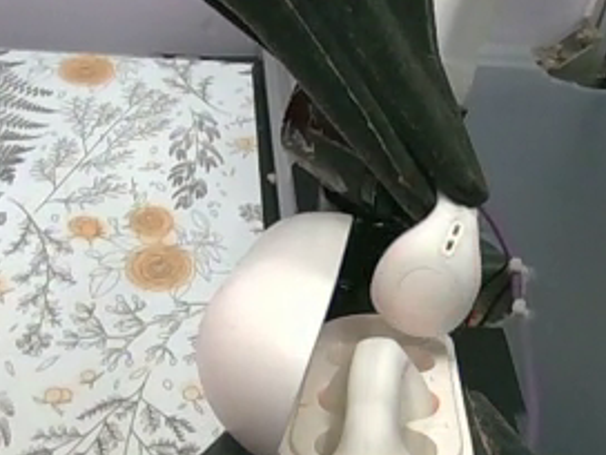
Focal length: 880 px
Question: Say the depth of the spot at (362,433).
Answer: Somewhere near 9.8cm.

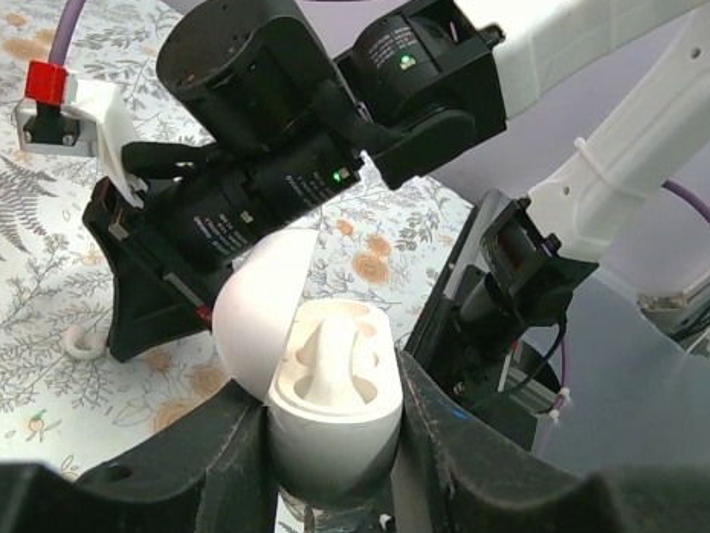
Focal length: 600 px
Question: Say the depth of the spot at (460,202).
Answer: Somewhere near 76.3cm.

